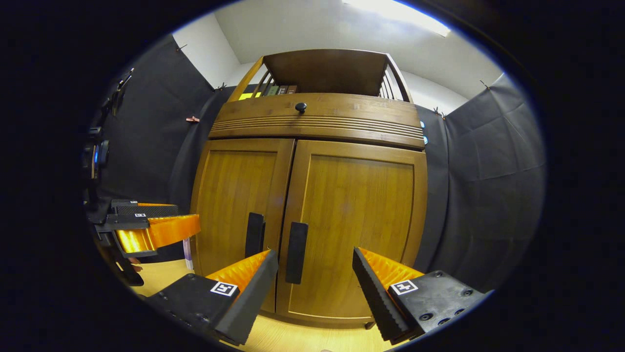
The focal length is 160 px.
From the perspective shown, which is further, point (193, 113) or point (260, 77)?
point (260, 77)

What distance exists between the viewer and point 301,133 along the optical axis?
0.319 metres

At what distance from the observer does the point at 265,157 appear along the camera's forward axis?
0.320 m

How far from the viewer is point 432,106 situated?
1.020 metres

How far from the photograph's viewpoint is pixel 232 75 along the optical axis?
1291 mm

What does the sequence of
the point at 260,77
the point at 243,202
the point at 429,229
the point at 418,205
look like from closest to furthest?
the point at 418,205, the point at 243,202, the point at 429,229, the point at 260,77

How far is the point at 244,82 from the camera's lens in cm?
47.3

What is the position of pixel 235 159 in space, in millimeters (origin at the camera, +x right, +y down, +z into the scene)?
(-181, -55, 330)

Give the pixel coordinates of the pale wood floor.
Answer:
[293, 332]

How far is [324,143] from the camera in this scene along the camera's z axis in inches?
11.96

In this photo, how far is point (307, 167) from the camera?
0.982 feet

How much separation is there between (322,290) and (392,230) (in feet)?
0.639

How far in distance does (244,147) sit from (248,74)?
479 mm

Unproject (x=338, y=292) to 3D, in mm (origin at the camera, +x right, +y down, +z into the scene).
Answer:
(50, 254, 235)

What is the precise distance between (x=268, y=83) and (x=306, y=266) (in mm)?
902

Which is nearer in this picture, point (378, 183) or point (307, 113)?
point (378, 183)

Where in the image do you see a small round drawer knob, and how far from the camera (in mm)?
(301, 106), 321 mm

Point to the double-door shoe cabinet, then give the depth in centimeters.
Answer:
(312, 195), 28.8 centimeters

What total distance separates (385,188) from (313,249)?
0.601 ft

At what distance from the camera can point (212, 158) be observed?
0.342 metres
